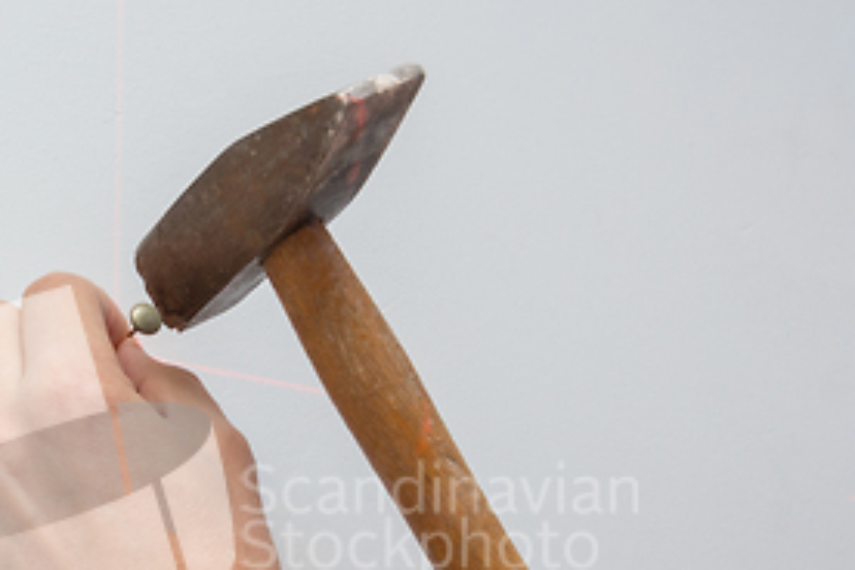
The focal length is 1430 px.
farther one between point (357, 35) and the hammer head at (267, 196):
point (357, 35)
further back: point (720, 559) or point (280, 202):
point (720, 559)
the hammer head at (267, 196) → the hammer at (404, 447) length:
7.8 centimeters
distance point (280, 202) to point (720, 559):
26.6 centimeters
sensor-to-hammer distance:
39.1 centimeters
